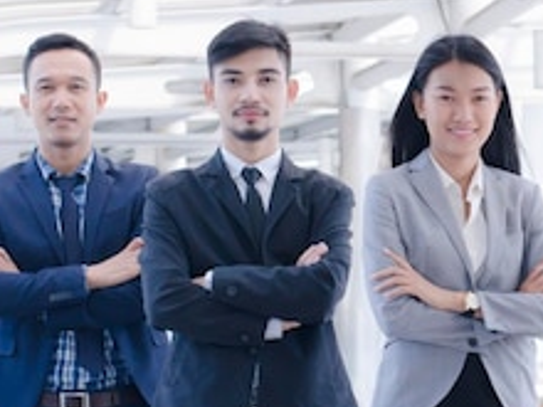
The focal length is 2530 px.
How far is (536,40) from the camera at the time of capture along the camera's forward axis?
1781 centimetres

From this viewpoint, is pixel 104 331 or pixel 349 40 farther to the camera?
pixel 349 40

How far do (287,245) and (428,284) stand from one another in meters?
0.31

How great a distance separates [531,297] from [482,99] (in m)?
0.42

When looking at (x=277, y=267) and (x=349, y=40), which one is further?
(x=349, y=40)

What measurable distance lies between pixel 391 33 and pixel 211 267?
1532cm

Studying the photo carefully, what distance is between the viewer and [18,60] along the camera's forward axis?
20.3m

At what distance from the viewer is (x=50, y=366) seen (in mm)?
5210

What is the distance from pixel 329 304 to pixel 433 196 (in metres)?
0.37

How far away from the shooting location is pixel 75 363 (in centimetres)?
522

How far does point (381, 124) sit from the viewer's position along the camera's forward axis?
20135 millimetres

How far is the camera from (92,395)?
17.1 feet

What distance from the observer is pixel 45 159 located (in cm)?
539

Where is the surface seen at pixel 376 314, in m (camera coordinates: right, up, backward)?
(0.21, -0.22, -5.09)

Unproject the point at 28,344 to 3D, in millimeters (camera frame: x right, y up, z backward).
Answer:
(-499, -289, -5226)

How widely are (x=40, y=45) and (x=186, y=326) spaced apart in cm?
80

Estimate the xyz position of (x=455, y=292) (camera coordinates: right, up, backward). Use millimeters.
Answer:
(363, -175, -4981)

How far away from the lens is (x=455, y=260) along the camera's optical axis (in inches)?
201

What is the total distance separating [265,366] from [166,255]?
0.30m

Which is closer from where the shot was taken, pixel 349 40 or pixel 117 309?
pixel 117 309

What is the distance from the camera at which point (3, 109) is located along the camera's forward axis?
2220cm
